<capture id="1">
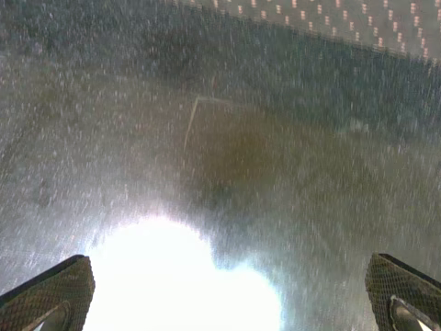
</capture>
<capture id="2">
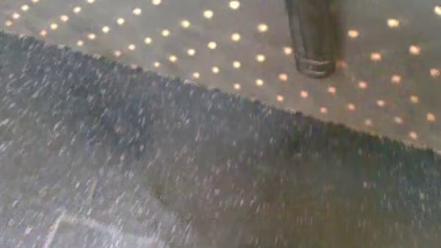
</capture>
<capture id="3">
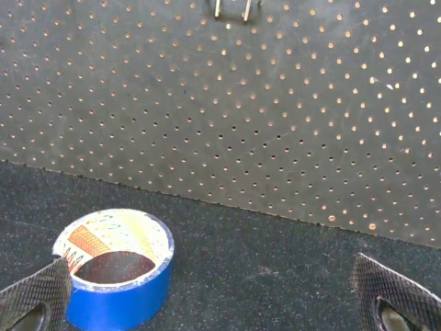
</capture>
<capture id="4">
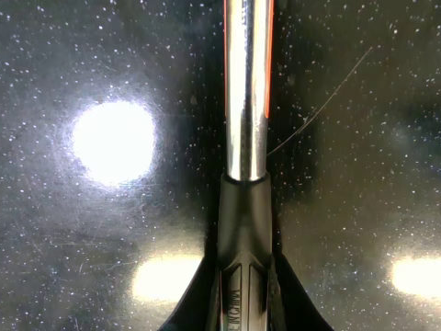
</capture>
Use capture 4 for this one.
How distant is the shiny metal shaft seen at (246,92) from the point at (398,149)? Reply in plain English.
Straight line: 46mm.
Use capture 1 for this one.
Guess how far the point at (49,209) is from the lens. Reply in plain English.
It's about 301mm away.
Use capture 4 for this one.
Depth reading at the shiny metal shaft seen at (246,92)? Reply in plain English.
Maybe 70mm.
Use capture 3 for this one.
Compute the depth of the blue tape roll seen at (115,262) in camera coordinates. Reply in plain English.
That's 281mm.
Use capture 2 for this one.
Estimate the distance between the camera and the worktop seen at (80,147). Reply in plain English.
Looks like 273mm.
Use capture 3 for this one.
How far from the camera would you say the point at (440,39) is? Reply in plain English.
Estimated at 289mm.
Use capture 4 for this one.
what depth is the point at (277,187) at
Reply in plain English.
Looks like 86mm.
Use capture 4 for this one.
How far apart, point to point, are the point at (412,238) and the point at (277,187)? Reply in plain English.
About 49mm.
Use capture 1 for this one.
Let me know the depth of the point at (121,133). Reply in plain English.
312mm, roughly.
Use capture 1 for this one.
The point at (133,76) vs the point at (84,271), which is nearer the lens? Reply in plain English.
That would be the point at (84,271).
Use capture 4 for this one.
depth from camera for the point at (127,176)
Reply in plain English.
I'd estimate 86mm.
